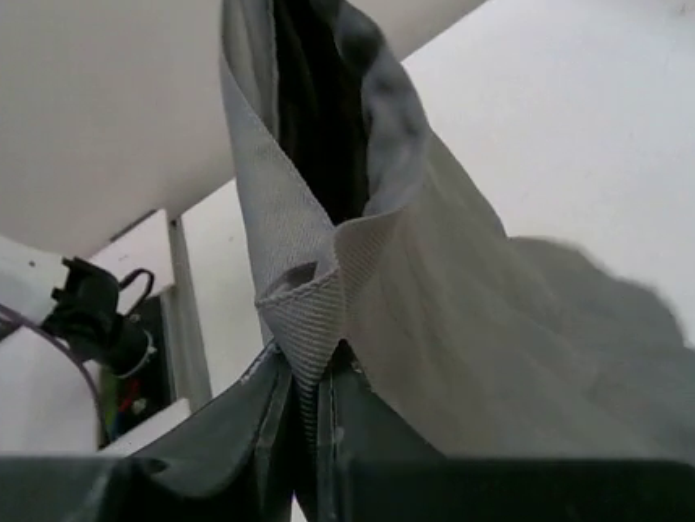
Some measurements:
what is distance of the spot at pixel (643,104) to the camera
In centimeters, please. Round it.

64 cm

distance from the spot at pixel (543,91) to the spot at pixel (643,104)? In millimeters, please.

120 mm

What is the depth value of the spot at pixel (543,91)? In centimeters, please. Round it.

72 cm

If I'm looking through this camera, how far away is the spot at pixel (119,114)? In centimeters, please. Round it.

86 cm

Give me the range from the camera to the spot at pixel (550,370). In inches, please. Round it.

19 in

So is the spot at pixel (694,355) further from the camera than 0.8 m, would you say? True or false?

False

